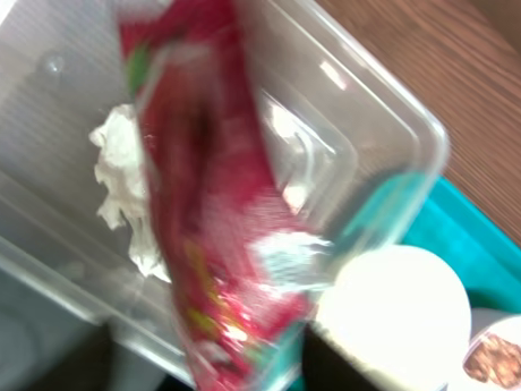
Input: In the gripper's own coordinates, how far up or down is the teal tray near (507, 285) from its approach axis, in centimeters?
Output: 13.5cm down
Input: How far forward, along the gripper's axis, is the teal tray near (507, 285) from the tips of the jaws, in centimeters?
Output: 19.0cm
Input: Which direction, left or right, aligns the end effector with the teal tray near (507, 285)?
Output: right
